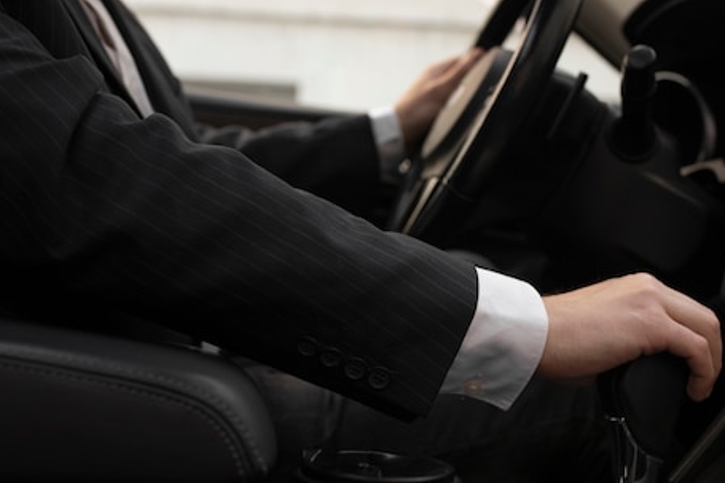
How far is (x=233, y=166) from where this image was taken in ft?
2.23

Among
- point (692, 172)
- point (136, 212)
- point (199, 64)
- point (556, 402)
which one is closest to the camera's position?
point (136, 212)

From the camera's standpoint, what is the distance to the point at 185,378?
0.59 meters

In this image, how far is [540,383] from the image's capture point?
994 mm

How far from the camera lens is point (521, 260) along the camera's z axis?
5.60 feet

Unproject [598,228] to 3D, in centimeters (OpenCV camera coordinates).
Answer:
(26, -1, 115)

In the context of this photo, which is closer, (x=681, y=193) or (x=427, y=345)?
(x=427, y=345)

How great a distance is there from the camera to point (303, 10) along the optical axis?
448 centimetres

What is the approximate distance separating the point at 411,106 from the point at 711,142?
1.44ft

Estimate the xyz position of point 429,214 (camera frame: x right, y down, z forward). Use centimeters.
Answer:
(7, -3, 103)

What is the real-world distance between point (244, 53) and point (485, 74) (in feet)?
10.3

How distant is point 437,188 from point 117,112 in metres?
0.43

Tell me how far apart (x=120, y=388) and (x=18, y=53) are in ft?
0.72

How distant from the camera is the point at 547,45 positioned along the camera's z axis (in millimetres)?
966

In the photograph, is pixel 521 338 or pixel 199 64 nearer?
pixel 521 338

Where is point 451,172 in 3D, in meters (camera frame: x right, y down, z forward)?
(0.09, -0.07, 1.01)

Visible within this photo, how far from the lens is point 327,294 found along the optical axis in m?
0.66

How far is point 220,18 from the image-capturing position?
14.1 ft

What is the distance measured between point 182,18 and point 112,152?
3696 mm

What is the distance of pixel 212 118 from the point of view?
6.39 feet

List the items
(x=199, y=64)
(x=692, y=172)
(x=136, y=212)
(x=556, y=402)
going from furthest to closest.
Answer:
(x=199, y=64), (x=692, y=172), (x=556, y=402), (x=136, y=212)

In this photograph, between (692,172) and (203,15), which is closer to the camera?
(692,172)

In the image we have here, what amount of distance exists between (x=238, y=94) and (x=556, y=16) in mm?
1139
